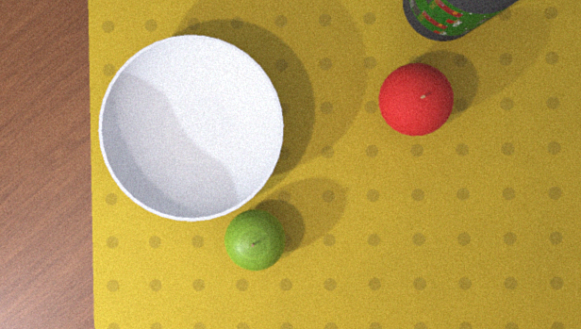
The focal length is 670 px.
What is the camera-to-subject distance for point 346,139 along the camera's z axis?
2.424 feet

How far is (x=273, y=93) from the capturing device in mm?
678

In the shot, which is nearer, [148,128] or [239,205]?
[239,205]

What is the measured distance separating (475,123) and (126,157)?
0.380 m

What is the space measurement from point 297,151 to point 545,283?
30.2cm

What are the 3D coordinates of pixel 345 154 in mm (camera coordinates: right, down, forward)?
(60, -11, 739)

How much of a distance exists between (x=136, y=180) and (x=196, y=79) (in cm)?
12.9

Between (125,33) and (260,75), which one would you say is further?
(125,33)

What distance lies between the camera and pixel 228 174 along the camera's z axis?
73.0 cm

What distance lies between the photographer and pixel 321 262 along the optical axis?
2.440 feet

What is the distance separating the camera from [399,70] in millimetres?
686

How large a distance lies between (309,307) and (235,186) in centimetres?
15.9

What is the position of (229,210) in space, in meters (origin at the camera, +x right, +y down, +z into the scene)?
(-0.062, 0.047, 0.682)

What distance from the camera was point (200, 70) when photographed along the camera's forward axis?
0.724 m

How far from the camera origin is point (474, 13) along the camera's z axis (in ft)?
1.902

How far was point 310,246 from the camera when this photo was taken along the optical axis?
74.3 centimetres
